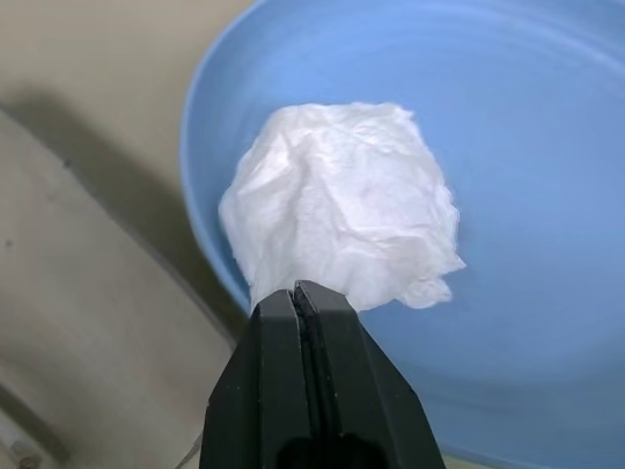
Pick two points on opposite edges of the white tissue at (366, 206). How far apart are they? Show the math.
Actual size: about 6.3 cm
Endpoints: (220, 210), (451, 204)
Apparent size = sqrt((451 - 220)^2 + (210 - 204)^2) = 231 px
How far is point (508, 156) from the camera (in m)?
0.166
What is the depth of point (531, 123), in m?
0.173
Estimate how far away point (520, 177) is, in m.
0.161
